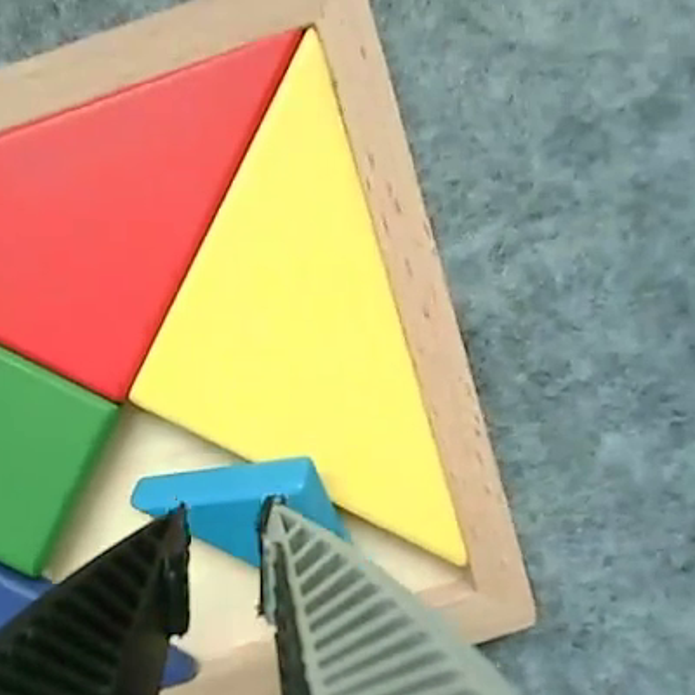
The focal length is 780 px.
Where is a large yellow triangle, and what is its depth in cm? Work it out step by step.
Position in the image: (277, 360)
Opposite edges: (143, 366), (392, 295)
Size in pixels = √((392 - 143)² + (366 - 295)²) = 259 px
Real size ≈ 4.5 cm
Depth = focal length × real size / size in pixels = 780 × 4.5 / 259 = 13.6 cm
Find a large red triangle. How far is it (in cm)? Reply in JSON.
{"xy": [52, 233], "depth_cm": 13.3}
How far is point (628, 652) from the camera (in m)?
0.15
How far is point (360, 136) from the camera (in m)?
0.13
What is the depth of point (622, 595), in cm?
15.1
